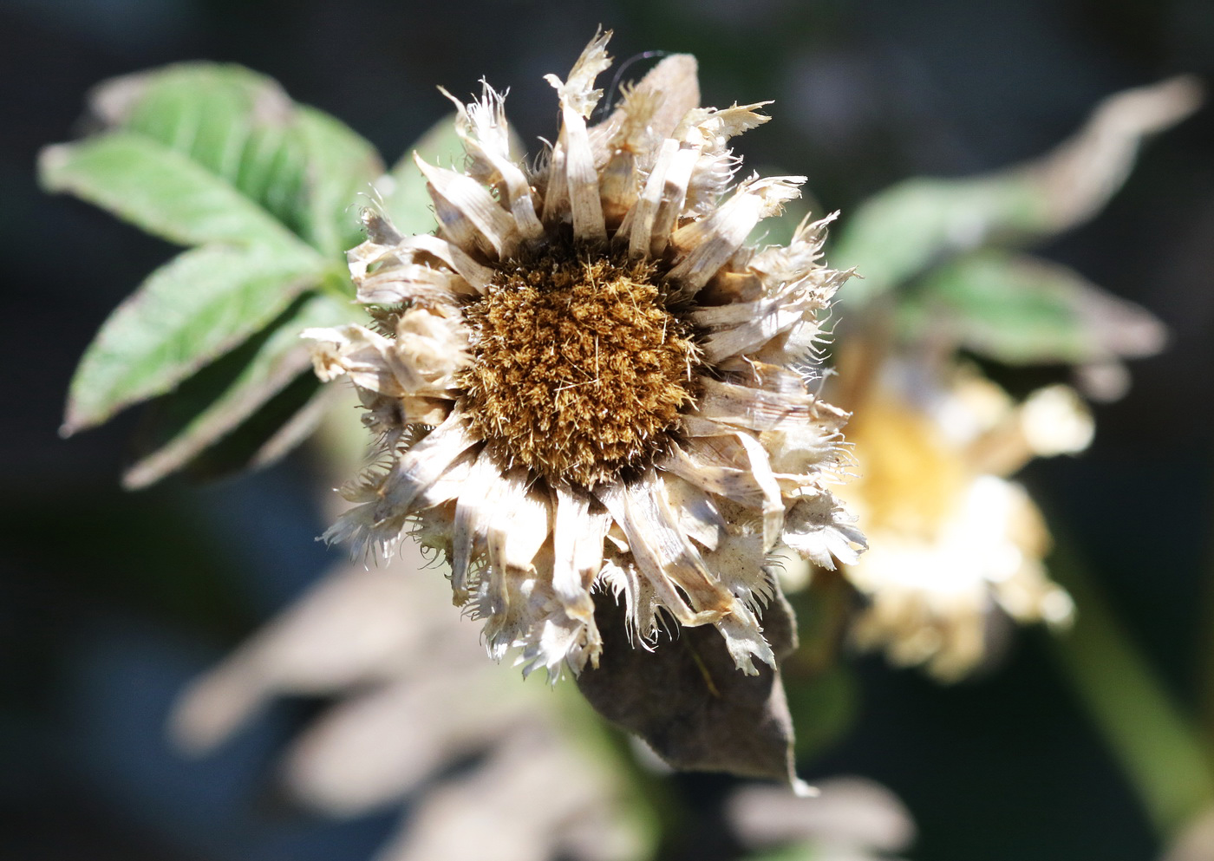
Measured point to point, the withered leaf at (697, 694) and the dry flower at (597, 378) are 2.0 cm apart.
From the viewpoint of this photo, the fuzzy flower disc is 8.8 cm away.
Relative to the camera, the spot at (763, 416) sits at a depth of 8.7 cm.
